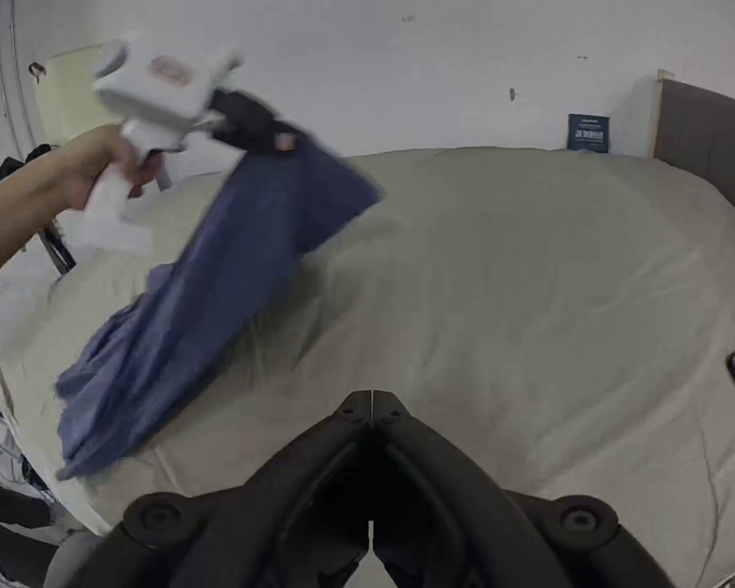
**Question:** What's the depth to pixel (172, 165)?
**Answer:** 123.4 centimeters

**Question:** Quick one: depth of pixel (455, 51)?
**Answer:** 75.1 centimeters

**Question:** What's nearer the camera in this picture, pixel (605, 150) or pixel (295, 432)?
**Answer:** Pixel (295, 432)

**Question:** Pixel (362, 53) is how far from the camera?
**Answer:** 80.9 centimeters

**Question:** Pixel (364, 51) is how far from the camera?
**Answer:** 80.4 centimeters

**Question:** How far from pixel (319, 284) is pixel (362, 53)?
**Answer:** 86.5 centimeters

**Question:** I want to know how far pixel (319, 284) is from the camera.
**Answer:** 45.2 centimeters

